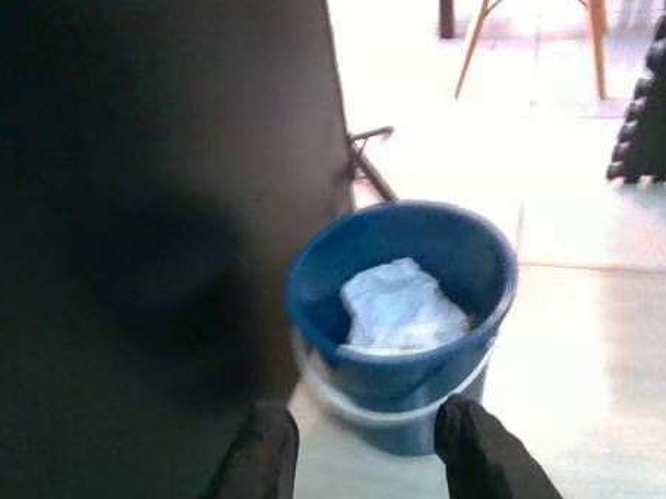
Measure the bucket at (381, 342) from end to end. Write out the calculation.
Actual span ≈ 32.0 cm
Edge pixels: (353, 426), (430, 203)
Span in pixels = √((430 - 353)² + (426 - 203)²) = 236 px
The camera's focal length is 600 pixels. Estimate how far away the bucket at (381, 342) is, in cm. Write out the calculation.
Depth = focal length · actual span / span in pixels = 600 · 32.0 / 236 = 81.4 cm
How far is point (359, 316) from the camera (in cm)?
86.7
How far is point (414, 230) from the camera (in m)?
0.85
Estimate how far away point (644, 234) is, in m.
1.08
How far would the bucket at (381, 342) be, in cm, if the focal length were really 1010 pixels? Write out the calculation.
Depth = focal length · actual span / span in pixels = 1010 · 32.0 / 236 = 136.9 cm
